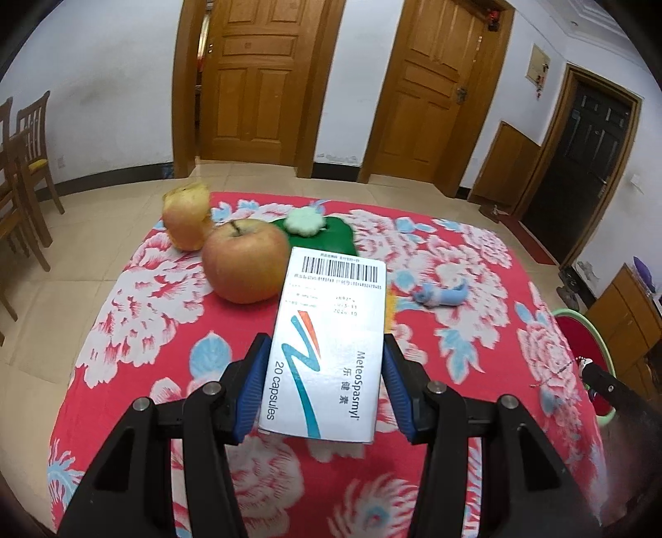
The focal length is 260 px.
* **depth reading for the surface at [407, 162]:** 202 centimeters
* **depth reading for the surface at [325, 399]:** 9 centimeters
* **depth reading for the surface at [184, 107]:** 117 centimeters
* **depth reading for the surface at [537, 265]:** 157 centimeters
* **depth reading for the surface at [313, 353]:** 10 centimeters
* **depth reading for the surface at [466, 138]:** 171 centimeters
